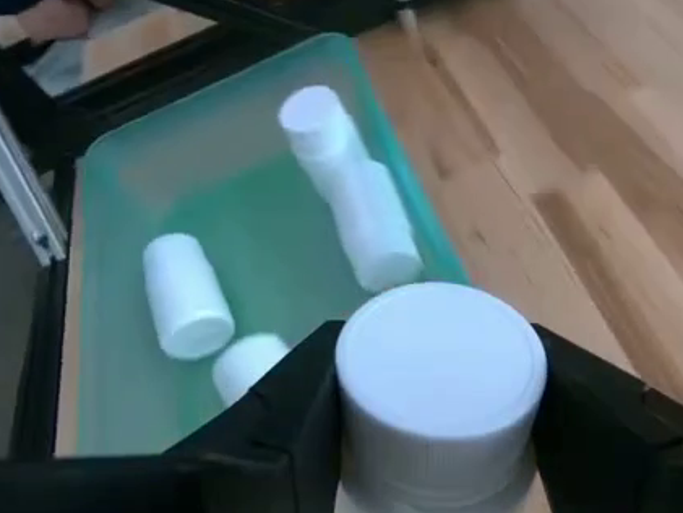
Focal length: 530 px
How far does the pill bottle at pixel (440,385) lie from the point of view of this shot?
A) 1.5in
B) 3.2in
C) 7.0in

B

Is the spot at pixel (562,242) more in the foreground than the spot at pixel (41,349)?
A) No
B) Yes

B

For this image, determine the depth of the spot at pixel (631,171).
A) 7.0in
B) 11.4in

B

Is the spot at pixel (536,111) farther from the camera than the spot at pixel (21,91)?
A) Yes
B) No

B

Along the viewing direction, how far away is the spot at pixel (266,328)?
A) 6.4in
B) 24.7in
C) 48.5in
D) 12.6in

D

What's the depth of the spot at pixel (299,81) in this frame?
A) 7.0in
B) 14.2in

B

